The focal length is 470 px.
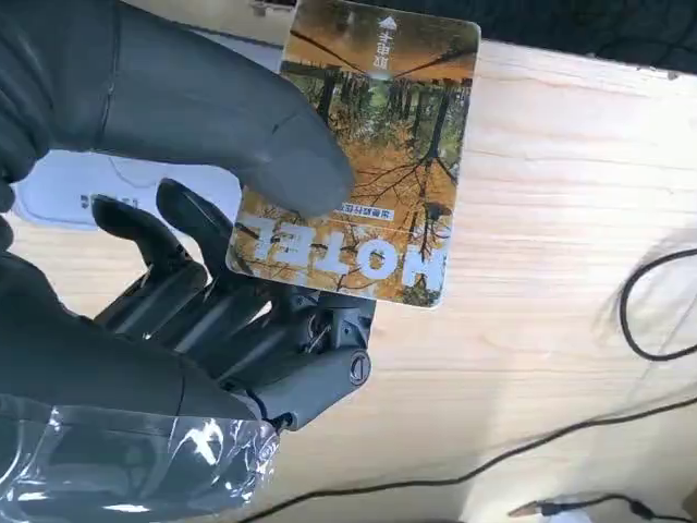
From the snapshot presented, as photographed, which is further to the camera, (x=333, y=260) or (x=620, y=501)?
(x=620, y=501)

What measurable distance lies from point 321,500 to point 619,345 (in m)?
0.27

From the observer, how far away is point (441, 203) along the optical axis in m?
0.12

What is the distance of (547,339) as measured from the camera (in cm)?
34.3

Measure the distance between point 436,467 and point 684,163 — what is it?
0.959 ft

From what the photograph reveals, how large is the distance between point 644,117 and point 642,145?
0.02 m

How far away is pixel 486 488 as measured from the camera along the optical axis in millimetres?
442

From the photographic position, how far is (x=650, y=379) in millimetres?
402

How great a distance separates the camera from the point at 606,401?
405 mm

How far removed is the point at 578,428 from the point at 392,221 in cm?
38.9

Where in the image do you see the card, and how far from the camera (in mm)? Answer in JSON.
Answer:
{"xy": [362, 153], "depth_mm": 124}

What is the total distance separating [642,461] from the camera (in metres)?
0.48

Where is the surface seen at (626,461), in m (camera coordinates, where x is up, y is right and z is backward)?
(-0.201, 0.279, -0.476)

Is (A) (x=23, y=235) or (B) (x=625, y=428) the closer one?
(A) (x=23, y=235)

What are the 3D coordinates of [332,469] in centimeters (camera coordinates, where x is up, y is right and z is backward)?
(-16.4, -1.3, -37.0)

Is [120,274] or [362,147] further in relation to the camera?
[120,274]

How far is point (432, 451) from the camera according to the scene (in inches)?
15.33

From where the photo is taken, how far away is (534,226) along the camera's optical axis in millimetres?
285
